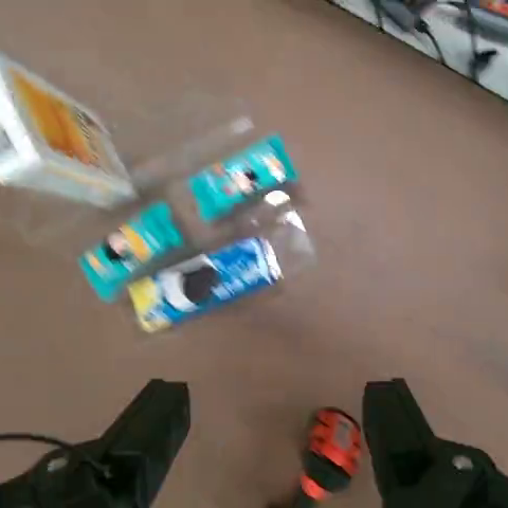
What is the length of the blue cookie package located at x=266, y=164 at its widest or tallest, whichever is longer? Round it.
~12 centimeters
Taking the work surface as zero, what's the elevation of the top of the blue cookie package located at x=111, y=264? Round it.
~13 centimeters
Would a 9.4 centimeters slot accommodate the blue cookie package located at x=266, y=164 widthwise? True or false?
true
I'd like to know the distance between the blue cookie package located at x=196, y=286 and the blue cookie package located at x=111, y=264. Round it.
~10 centimeters
